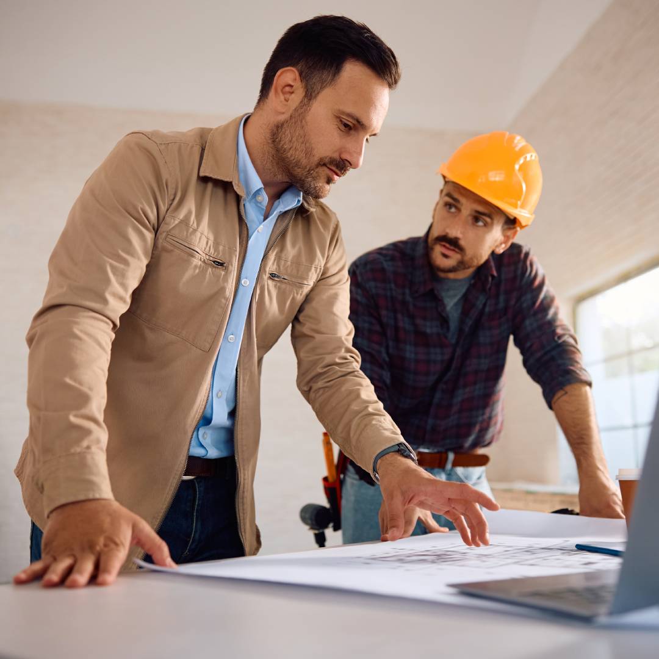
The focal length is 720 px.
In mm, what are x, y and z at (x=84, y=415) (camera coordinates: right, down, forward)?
(-317, 111, 925)

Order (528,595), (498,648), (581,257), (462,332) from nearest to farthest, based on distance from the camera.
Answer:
(498,648), (528,595), (462,332), (581,257)

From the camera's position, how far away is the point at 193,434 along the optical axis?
134 centimetres

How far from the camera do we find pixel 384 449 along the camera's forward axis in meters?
1.23

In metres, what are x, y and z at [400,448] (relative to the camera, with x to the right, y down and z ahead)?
(0.12, 0.21, 1.23)

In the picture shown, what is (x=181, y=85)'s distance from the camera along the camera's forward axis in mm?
5527

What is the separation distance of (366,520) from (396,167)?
4.48m

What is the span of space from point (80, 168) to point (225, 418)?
470 cm

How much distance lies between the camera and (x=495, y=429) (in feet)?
6.80

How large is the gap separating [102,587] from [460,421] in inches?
56.4

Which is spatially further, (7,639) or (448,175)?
(448,175)

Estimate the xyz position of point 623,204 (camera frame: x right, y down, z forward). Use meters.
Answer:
(1.65, -0.70, 4.01)

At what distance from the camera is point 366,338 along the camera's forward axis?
1979 millimetres

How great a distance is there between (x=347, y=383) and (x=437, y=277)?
84 centimetres

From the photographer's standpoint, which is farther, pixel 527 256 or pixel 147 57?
pixel 147 57

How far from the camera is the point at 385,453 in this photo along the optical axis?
4.05ft

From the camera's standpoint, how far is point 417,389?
6.61 feet

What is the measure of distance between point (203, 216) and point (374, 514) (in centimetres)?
94

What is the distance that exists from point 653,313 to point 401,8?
2.63 m

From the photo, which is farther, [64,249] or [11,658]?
[64,249]

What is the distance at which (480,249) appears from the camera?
6.84ft

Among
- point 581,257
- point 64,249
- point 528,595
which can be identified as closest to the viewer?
point 528,595

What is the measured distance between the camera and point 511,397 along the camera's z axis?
5.67 meters
